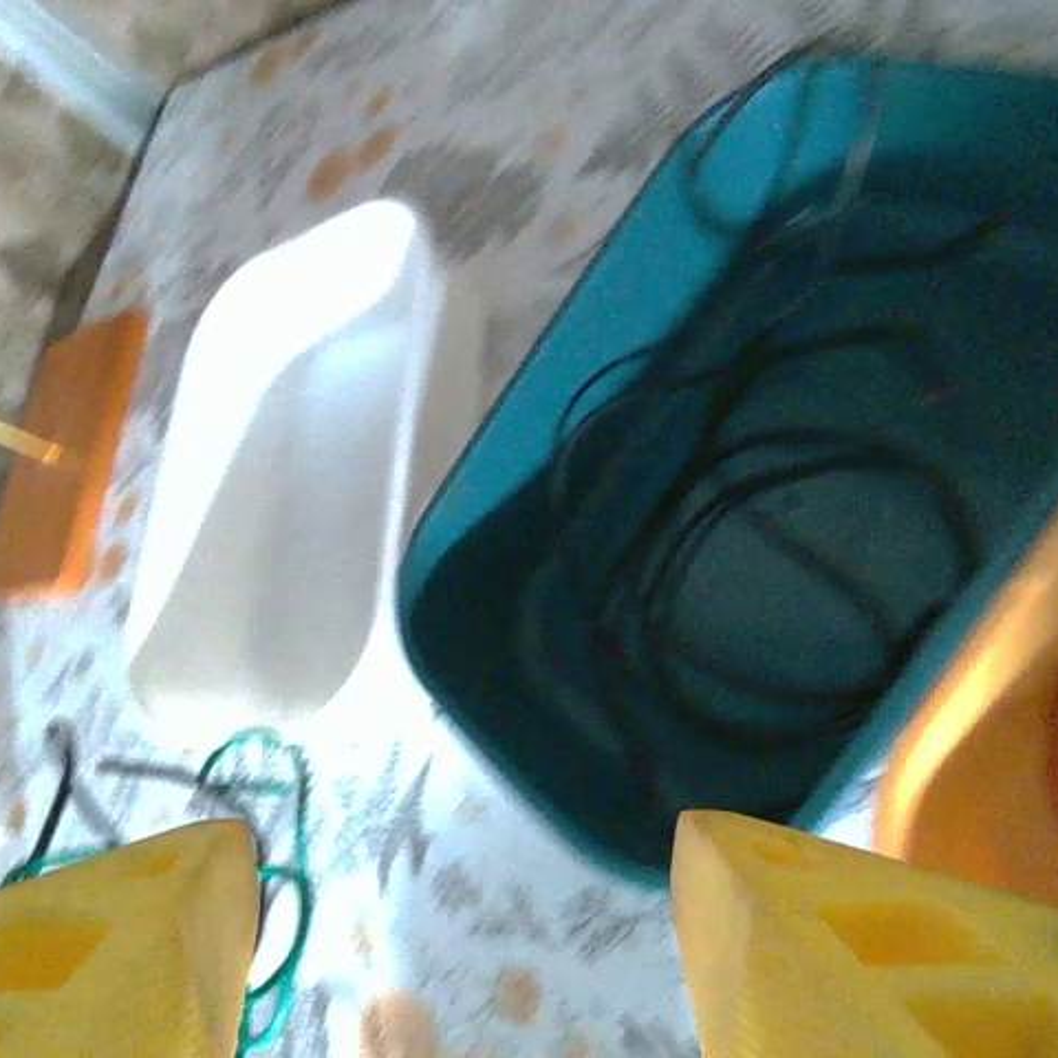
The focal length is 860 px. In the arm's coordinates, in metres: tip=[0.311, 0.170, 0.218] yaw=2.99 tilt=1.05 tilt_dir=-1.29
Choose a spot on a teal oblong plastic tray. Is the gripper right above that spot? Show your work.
Teal oblong plastic tray: pixel (1043, 153)
Going straight down, the gripper lands at: (890, 912)
Error right in the picture ≈ 0.095 m
Error up in the picture ≈ 0.192 m
Picture right, in the arm's axes = (cos(yaw), sin(yaw)) = (cos(2.99), sin(2.99)) = (-0.989, 0.151)
Picture up, in the arm's axes = (-sin(yaw), cos(yaw)) = (-0.151, -0.989)
Move = error right · picture right + error up · picture up = 0.095 · (-0.989, 0.151) + 0.192 · (-0.151, -0.989) = (-0.123, -0.176) m
New position = tip + move = (0.311, 0.170) + (-0.123, -0.176) = (0.188, -0.006) m
Length of the move = √((-0.123)² + (-0.176)²) = 0.215 m
Lined up (within 0.02 m)? 0.215 ≥ 0.02, so no
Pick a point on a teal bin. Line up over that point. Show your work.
Teal bin: pixel (684, 600)
Going straight down, the gripper lands at: (890, 912)
Error right in the picture ≈ -0.045 m
Error up in the picture ≈ 0.104 m
Picture right, in the arm's axes = (cos(yaw), sin(yaw)) = (cos(2.99), sin(2.99)) = (-0.989, 0.151)
Picture up, in the arm's axes = (-sin(yaw), cos(yaw)) = (-0.151, -0.989)
Move = error right · picture right + error up · picture up = -0.045 · (-0.989, 0.151) + 0.104 · (-0.151, -0.989) = (0.029, -0.110) m
New position = tip + move = (0.311, 0.170) + (0.029, -0.110) = (0.340, 0.060) m
Length of the move = √(0.029² + (-0.110)²) = 0.114 m
Lined up before moving (within 0.02 m)? 0.114 ≥ 0.02, so no
